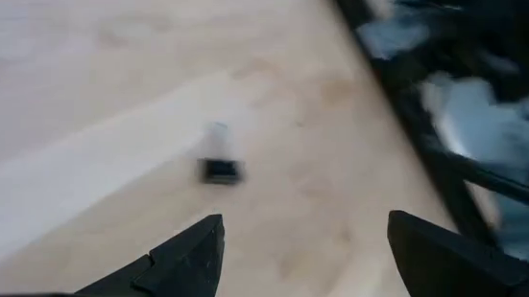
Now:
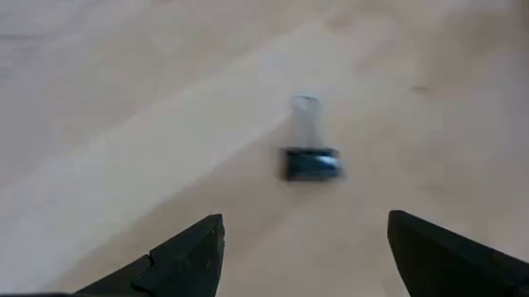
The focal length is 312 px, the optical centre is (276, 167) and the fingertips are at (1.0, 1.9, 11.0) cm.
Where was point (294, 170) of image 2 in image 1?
[211, 174]
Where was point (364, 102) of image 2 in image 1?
[259, 129]
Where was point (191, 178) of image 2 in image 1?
[129, 178]
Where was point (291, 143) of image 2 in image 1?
[206, 155]
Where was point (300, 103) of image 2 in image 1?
[213, 128]
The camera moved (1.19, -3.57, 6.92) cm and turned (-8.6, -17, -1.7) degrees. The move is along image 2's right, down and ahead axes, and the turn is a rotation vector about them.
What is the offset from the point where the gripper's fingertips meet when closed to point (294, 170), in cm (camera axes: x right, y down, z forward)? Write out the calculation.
In image 1: (211, 174)
Lens distortion: small
Corrected for the turn = (211, 174) rotated by (8.6, 17, 1.7) degrees = (305, 126)
Shift in y = 126 - 170 = -44 px
Pixels from centre = 126 - 167 = -41 px
Depth = (focal length * move down - pixels from centre * move ahead) / shift = (312 * (-3.57) - (-41) * 6.92) / (-44) = (-1113.84 - (-283.72)) / (-44) = -830.12 / (-44) = 18.9 cm
Right of the camera = (x - centre x) * depth / focal length = (294 - 276) * 18.9 / 312 = 1.1 cm
Down from the camera = (y - centre y) * depth / focal length = (170 - 167) * 18.9 / 312 = 0.2 cm
Offset = (right, down, depth) - fingertips = (1.1, 0.2, 18.9) - (1.0, 1.9, 11.0) = (0.1, -1.7, 7.9) cm
Between the fingers? no
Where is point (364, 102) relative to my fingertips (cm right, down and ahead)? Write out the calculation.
In image 1: (259, 129)
Lens distortion: small
Corrected for the turn = (259, 129) rotated by (8.6, 17, 1.7) degrees = (356, 79)
Shift in y = 79 - 102 = -23 px
Pixels from centre = 79 - 167 = -88 px
Depth = (focal length * move down - pixels from centre * move ahead) / shift = (312 * (-3.57) - (-88) * 6.92) / (-23) = (-1113.84 - (-608.96)) / (-23) = -504.88 / (-23) = 22.0 cm
Right of the camera = (x - centre x) * depth / focal length = (364 - 276) * 22.0 / 312 = 6.2 cm
Down from the camera = (y - centre y) * depth / focal length = (102 - 167) * 22.0 / 312 = -4.6 cm
Offset = (right, down, depth) - fingertips = (6.2, -4.6, 22.0) - (1.0, 1.9, 11.0) = (5.2, -6.5, 11.0) cm
Between the fingers? no
